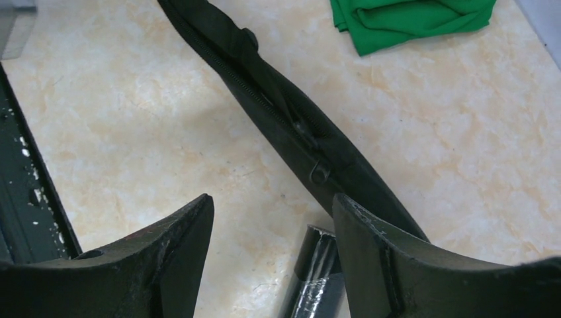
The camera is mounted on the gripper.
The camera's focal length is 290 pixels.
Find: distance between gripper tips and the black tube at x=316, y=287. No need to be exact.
Approx. 8 in

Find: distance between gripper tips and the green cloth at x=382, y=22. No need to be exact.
Approx. 14 in

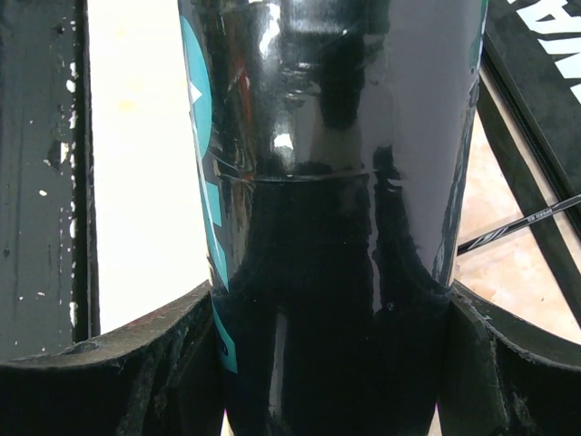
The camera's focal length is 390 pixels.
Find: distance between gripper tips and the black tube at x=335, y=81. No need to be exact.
Approx. 4 in

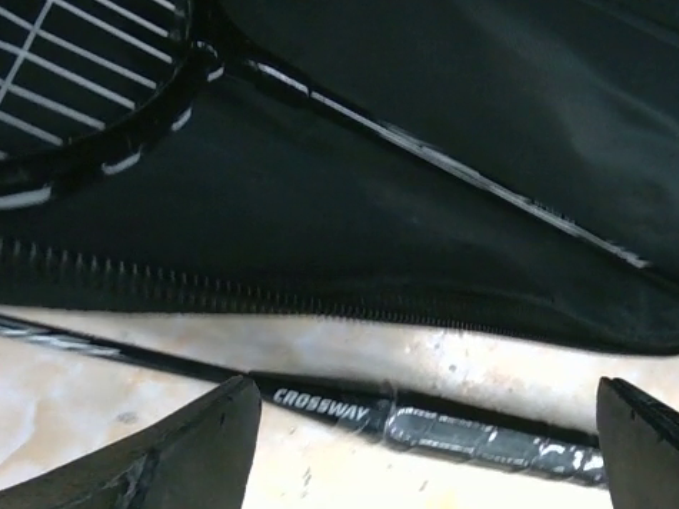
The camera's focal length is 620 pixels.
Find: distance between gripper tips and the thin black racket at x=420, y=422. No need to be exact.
Approx. 4 in

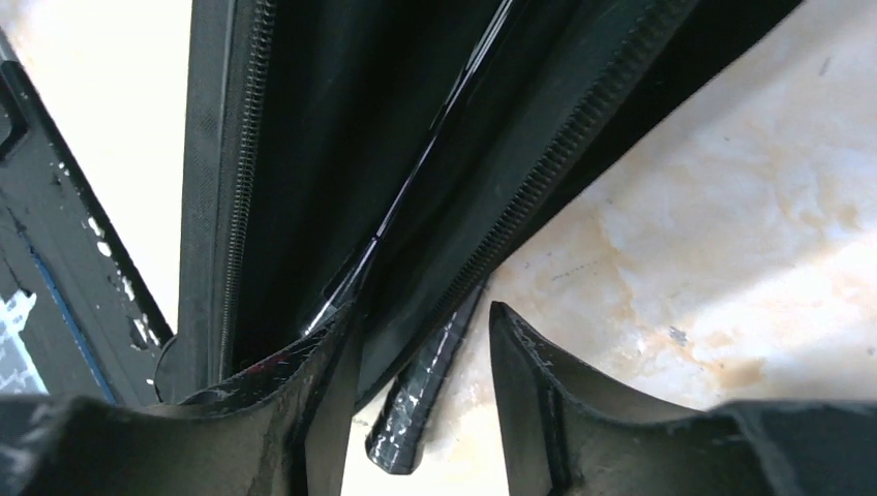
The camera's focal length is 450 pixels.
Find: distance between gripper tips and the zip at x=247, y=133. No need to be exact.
Approx. 3 in

